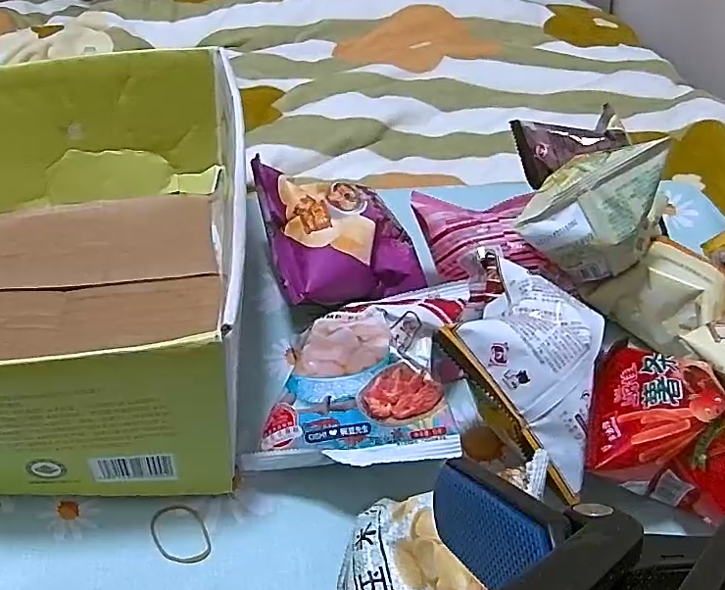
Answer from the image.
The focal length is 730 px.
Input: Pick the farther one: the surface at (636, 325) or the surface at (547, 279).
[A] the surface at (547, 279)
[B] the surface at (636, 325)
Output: B
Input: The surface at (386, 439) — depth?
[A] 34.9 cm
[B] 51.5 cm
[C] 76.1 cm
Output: A
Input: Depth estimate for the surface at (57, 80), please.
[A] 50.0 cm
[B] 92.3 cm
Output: A
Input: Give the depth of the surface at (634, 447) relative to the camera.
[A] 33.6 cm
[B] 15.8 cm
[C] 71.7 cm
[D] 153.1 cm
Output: A
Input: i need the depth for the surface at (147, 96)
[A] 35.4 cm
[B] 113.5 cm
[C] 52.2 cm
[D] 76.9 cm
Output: C
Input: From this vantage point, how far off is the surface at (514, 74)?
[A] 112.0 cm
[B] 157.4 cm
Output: A
